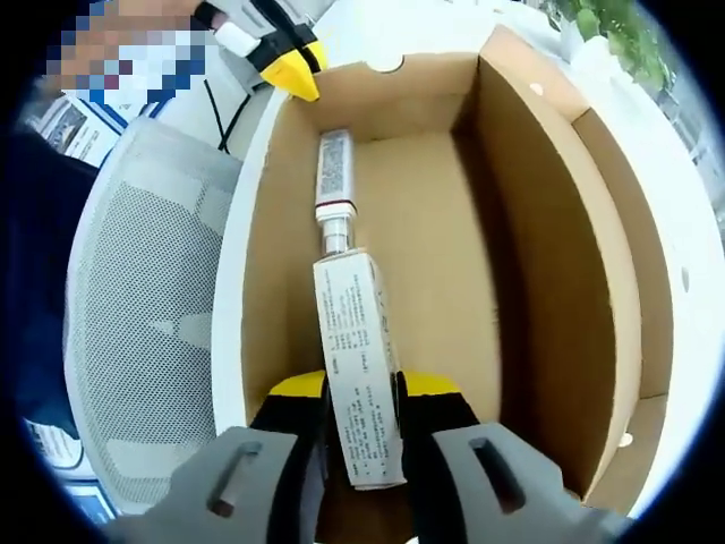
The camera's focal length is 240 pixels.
The camera is separated from the white carton located at (359,398) by 9 cm.
The surface at (198,149) is farther from the camera than the surface at (486,448) by 17 cm.
From the lens, the surface at (529,334) is about 12 cm away.
The distance from the camera to the surface at (317,292) is 11 cm.
The camera sees the surface at (506,160) at a depth of 13 cm.
The distance from the camera to the surface at (441,324) is 15 cm.
In this image, the depth of the surface at (363,69) is roughly 13 cm.
